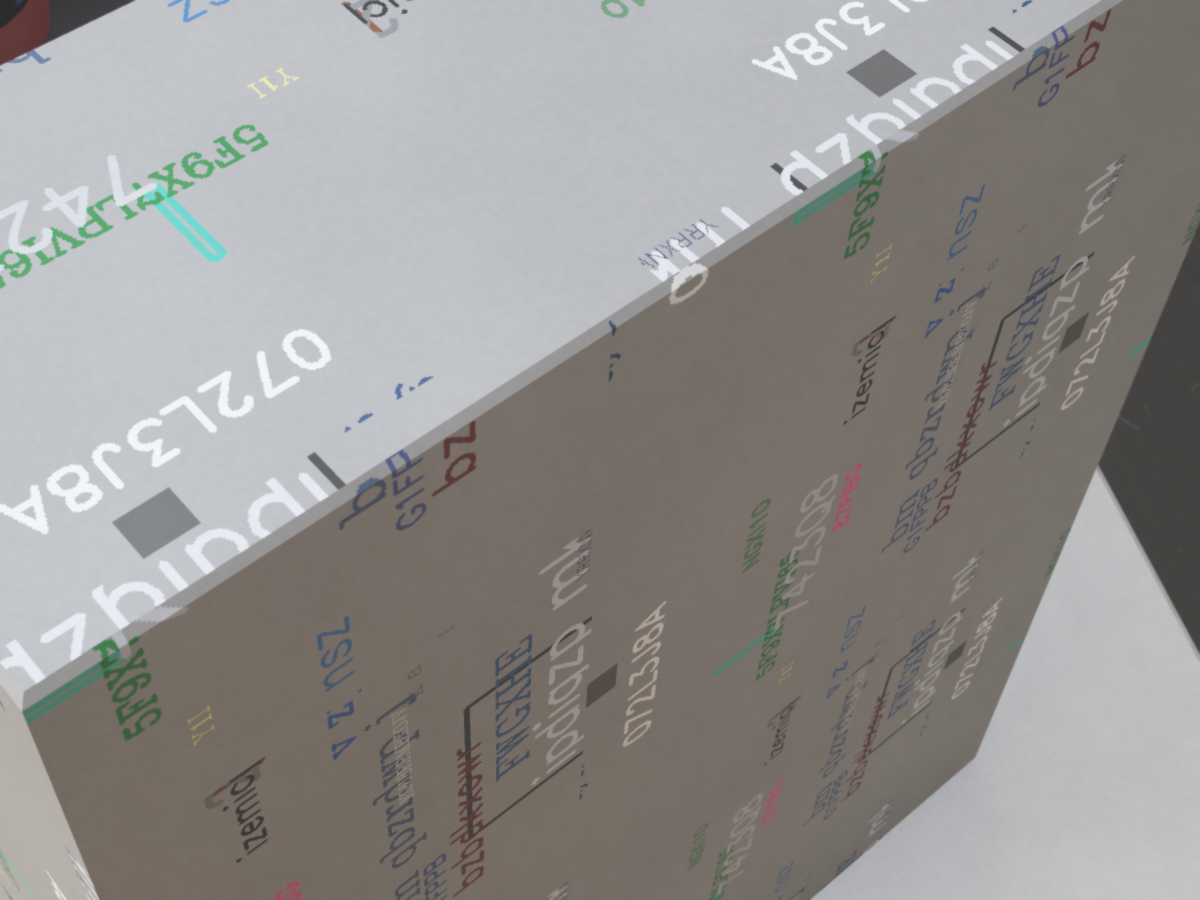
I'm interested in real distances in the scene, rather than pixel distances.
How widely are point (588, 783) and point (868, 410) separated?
0.06 meters

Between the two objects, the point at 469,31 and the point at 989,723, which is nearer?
the point at 469,31

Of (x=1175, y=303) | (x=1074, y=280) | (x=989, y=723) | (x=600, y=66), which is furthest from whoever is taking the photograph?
(x=1175, y=303)

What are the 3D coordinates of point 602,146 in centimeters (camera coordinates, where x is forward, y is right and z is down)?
(16.8, 0.0, -2.7)

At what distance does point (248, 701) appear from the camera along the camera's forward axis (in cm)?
15.4

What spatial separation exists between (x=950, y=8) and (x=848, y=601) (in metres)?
0.09

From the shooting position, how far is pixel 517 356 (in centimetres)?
15.3

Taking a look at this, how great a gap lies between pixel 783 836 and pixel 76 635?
0.18 m

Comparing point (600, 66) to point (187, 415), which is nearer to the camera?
point (187, 415)

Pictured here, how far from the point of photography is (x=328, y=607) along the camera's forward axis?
154 millimetres

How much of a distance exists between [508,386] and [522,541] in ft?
0.07

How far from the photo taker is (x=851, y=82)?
6.84 inches

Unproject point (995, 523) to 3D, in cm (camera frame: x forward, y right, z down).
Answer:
(26.8, 5.5, 1.0)

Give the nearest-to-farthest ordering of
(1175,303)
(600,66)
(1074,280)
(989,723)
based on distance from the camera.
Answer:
1. (600,66)
2. (1074,280)
3. (989,723)
4. (1175,303)

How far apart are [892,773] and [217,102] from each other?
194mm

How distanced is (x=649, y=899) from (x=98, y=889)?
0.414ft

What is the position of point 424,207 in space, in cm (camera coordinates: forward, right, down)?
(16.2, -1.5, -2.1)

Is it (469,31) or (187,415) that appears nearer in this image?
(187,415)

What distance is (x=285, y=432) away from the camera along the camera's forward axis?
148mm

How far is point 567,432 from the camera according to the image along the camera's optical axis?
0.16 meters

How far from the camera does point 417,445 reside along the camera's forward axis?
0.15m

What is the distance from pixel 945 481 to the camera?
241 millimetres

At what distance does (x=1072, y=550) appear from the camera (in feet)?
1.28
